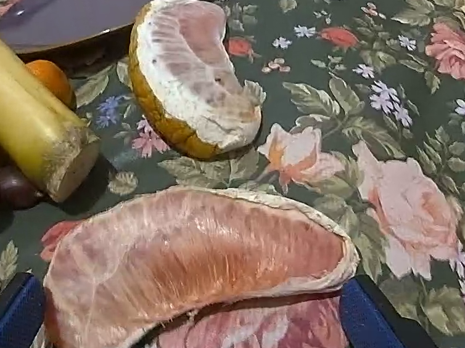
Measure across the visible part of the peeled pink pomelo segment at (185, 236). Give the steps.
Real size ≈ 3.9 cm
Edge pixels: (170, 187), (207, 306)
Size in pixels = √((207 − 170)² + (306 − 187)²) = 125 px
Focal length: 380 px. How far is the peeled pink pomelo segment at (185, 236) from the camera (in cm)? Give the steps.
Distance = focal length × real size ÷ size in pixels = 380 × 3.9 ÷ 125 = 11.9 cm
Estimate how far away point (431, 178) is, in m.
0.144
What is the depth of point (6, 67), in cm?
15.9
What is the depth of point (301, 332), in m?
0.107
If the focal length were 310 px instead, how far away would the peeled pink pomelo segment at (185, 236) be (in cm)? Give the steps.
Distance = focal length × real size ÷ size in pixels = 310 × 3.9 ÷ 125 = 9.7 cm
